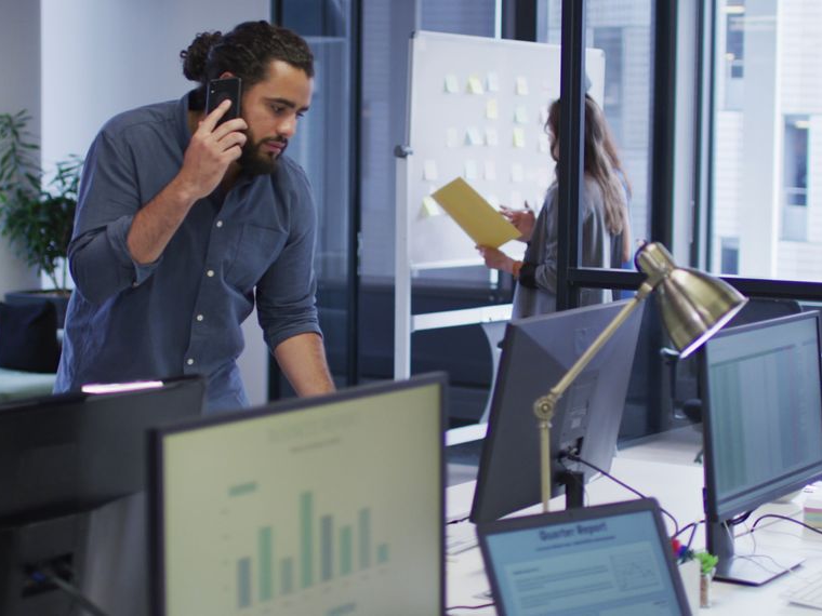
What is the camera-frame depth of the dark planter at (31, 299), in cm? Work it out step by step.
Edge pixels: (4, 294), (67, 310)
Actual span across the view ≈ 32.3 cm
Span in the image = √((67 − 4)² + (310 − 294)²) = 65 px
Focal length ≈ 1310 px
Distance from the camera = focal length × actual span ÷ span in the image = 1310 × 32.3 ÷ 65 = 651.0 cm
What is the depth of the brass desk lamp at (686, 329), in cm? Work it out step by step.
Edge pixels: (746, 296), (542, 509)
Actual span across the view ≈ 38.6 cm
Span in the image = √((746 − 542)² + (509 − 296)²) = 295 px
Distance from the camera = focal length × actual span ÷ span in the image = 1310 × 38.6 ÷ 295 = 171.4 cm
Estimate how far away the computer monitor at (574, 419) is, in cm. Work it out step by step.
Edge pixels: (645, 305), (470, 521)
Actual span across the view ≈ 42.4 cm
Span in the image = √((645 − 470)² + (521 − 305)²) = 278 px
Distance from the camera = focal length × actual span ÷ span in the image = 1310 × 42.4 ÷ 278 = 199.8 cm
